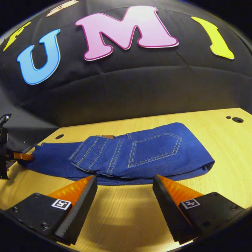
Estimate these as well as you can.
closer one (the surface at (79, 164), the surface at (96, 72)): the surface at (79, 164)
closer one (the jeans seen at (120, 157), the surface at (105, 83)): the jeans seen at (120, 157)
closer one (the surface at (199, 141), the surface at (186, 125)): the surface at (199, 141)
